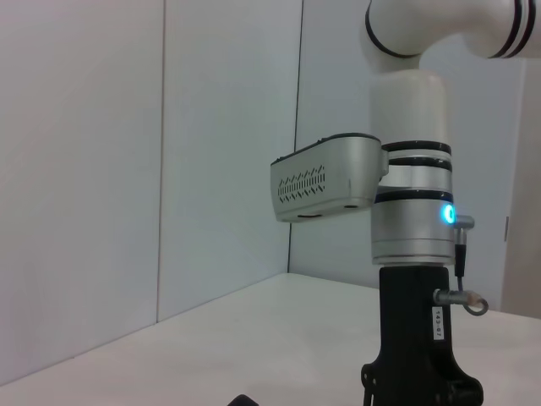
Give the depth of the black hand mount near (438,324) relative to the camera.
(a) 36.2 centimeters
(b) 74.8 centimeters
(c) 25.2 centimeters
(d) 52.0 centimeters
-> a
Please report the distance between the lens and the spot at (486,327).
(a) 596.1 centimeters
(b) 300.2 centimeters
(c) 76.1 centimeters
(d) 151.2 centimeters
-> c
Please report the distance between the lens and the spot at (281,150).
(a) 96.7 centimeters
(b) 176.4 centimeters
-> a
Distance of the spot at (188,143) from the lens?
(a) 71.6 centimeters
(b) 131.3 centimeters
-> a
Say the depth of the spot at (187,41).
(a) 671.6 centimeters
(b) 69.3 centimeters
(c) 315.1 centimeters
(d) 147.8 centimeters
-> b
